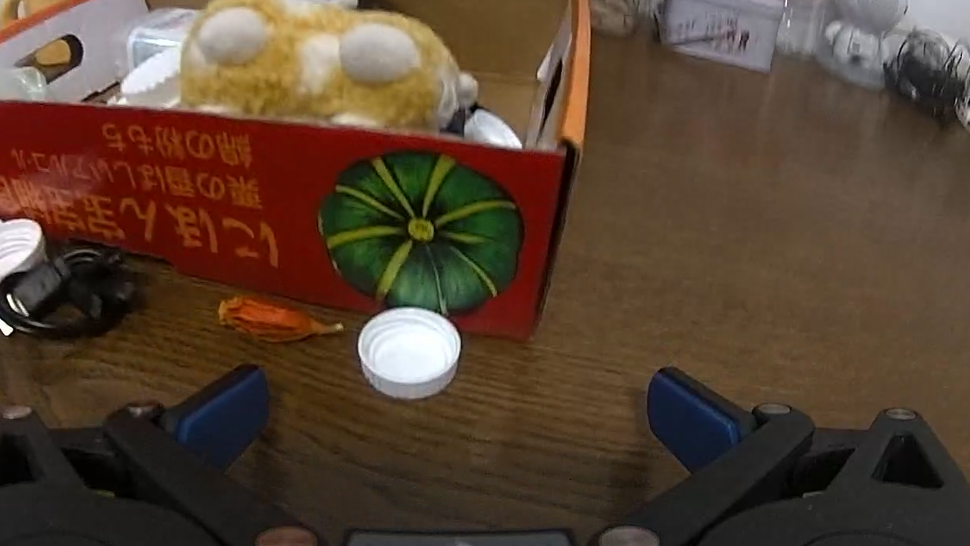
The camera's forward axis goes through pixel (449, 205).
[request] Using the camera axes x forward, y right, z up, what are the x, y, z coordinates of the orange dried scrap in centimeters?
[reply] (17.4, -5.8, -2.6)
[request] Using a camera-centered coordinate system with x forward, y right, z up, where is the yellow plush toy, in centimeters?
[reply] (17.9, -4.5, 5.3)
